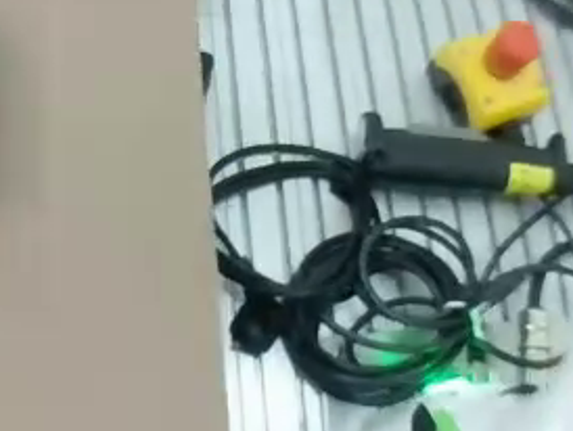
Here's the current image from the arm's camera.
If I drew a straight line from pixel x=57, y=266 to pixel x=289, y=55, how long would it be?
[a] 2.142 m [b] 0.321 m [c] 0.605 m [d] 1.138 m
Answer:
b
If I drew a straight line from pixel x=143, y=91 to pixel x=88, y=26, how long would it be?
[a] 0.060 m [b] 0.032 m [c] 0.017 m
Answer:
a
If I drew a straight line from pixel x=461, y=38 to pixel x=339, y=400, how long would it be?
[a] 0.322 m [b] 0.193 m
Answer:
a
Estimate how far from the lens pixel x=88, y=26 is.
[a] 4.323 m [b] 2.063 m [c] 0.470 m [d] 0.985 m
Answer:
c
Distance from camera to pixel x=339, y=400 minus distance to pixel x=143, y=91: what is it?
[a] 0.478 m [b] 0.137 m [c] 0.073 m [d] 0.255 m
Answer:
c
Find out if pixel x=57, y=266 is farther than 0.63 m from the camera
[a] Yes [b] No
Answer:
b
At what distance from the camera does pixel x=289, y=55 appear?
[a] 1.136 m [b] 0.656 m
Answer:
b
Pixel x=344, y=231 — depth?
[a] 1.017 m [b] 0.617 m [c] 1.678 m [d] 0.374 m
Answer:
b
